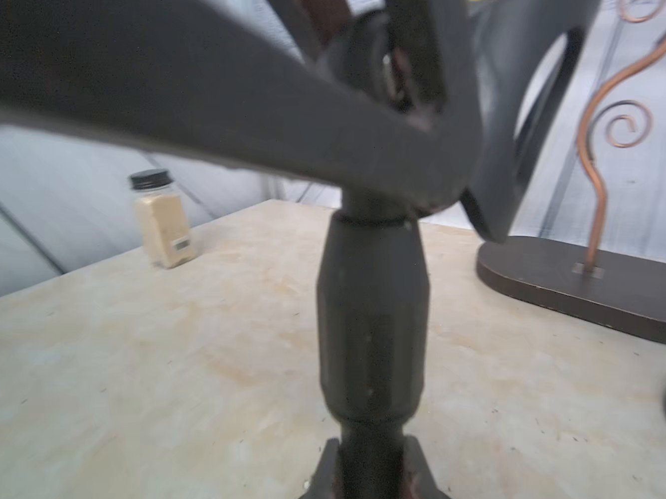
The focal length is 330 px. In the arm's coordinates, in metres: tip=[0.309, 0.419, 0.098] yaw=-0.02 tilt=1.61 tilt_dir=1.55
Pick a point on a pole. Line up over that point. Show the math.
Pole: pixel (372, 339)
Where the gripper would land: (375, 444)
Gap right in the picture ≈ 0.001 m
Gap up in the picture ≈ -0.012 m (measured parallel to the ground, though from here the point appears above the landing spot)
Picture right, in the arm's axes = (cos(yaw), sin(yaw)) = (cos(-0.02), sin(-0.02)) = (1.000, -0.020)
Picture up, in the arm's axes = (-sin(yaw), cos(yaw)) = (0.020, 1.000)
Move = gap right × picture right + gap up × picture up = 0.001 × (1.000, -0.020) + (-0.012) × (0.020, 1.000) = (0.001, -0.012) m
Goal = tip + move = (0.309, 0.419) + (0.001, -0.012) = (0.310, 0.407) m
Distance to move = √(0.001² + (-0.012)²) = 0.012 m
Already lined up (within 0.02 m)? 0.012 < 0.02, so yes
